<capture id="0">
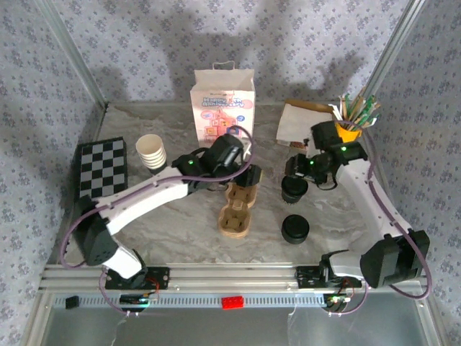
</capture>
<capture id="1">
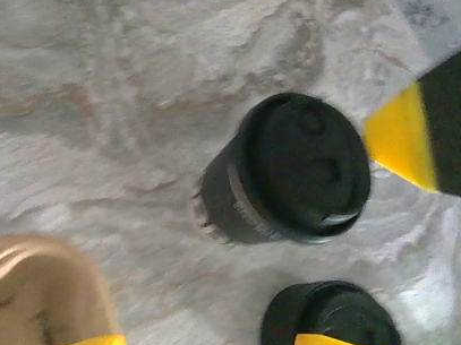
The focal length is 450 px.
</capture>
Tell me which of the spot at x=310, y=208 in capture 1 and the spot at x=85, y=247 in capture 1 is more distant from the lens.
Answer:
That would be the spot at x=85, y=247 in capture 1.
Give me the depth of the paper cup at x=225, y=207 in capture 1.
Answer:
It's 27.0 cm away.
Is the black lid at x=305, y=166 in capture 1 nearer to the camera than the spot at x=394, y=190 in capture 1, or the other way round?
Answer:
The black lid at x=305, y=166 in capture 1 sits closer.
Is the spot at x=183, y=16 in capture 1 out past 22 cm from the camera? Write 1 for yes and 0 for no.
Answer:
1
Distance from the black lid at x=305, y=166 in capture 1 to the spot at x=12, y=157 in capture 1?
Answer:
Approximately 19.1 cm.
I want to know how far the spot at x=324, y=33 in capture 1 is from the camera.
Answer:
46.1 cm.
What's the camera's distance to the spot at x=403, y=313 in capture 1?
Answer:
Close to 40.3 cm.
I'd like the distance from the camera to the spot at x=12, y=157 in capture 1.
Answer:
28.7 cm, roughly.
